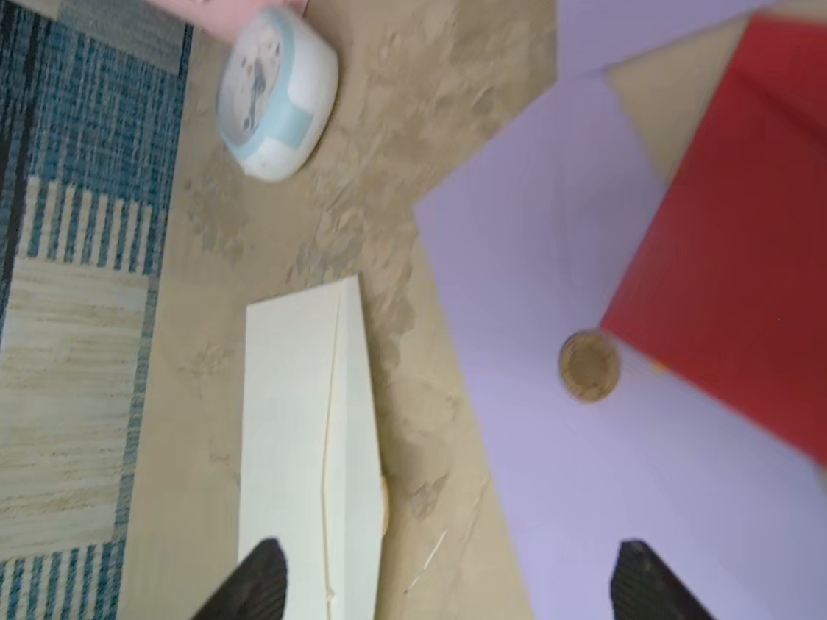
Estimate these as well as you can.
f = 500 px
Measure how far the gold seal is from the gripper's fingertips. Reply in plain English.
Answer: The gold seal is located 4.4 in from the end effector's fingertips.
